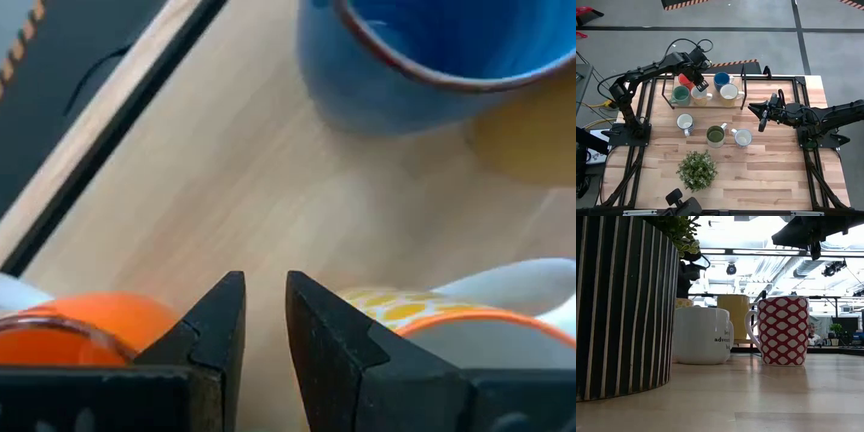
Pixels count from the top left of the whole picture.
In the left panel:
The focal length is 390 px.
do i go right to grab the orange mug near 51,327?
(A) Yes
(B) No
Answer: (B)
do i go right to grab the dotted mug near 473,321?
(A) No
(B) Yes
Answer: (B)
